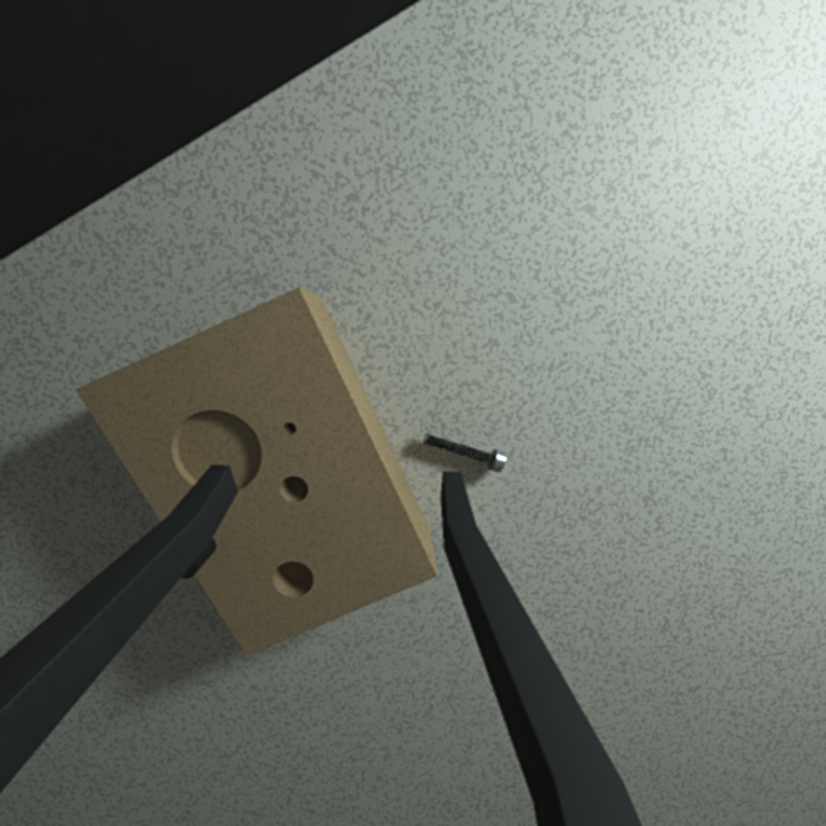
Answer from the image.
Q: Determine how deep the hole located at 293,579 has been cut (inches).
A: 0.6 inches.
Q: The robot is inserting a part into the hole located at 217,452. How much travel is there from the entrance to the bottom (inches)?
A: 0.2 inches.
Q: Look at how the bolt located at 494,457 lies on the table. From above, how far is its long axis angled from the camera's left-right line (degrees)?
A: 18°.
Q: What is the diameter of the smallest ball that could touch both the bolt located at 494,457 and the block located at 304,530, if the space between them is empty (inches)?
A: 0.8 inches.
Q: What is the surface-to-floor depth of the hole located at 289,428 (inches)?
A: 0.4 inches.
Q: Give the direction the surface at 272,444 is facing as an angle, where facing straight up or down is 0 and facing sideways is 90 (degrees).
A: 0°.
